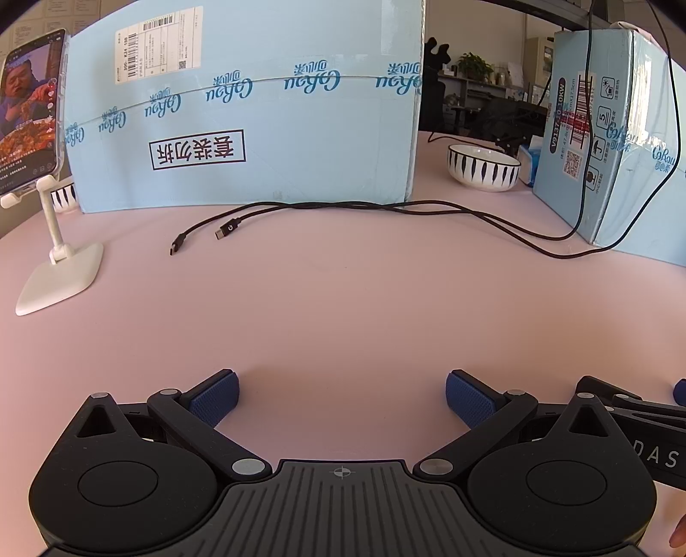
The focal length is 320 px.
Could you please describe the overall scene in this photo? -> A black gripper with blue pads on its jaws reaches over a pink tabletop. Light blue cardboard boxes, black cables, a patterned bowl and a phone on a white stand are arranged around the table. Behind them is a room with shelving and a green plant.
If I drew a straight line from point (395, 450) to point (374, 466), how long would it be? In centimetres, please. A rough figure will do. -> Between point (395, 450) and point (374, 466), the distance is 7 cm.
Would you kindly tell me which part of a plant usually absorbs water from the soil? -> The roots
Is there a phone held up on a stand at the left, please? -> Yes, a phone is held up on a white stand at the left.
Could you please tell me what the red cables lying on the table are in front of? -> The cables are black, and they're in front of a light blue box.
